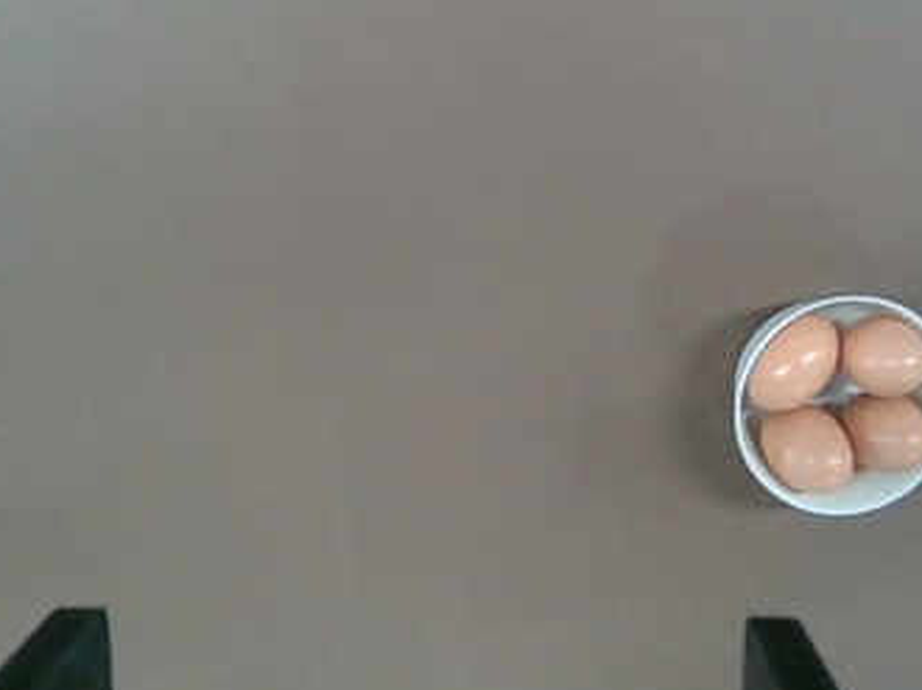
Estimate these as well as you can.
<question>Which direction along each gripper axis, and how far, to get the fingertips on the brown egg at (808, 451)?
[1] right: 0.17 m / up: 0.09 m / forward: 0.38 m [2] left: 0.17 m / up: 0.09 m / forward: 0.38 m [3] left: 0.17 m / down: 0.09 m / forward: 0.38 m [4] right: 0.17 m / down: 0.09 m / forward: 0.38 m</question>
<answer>4</answer>
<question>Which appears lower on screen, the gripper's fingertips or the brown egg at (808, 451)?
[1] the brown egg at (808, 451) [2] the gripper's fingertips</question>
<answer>2</answer>
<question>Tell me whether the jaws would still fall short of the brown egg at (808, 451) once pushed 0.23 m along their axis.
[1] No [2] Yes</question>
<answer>2</answer>
